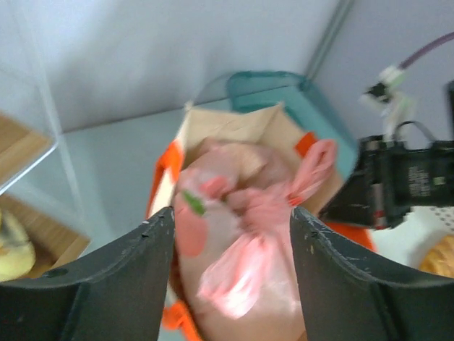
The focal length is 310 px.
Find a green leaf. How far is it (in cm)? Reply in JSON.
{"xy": [193, 200], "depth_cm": 34.7}
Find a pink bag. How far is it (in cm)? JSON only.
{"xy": [238, 274], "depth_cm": 27.8}
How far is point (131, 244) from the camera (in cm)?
9.6
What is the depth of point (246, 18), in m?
0.666
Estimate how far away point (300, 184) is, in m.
0.401
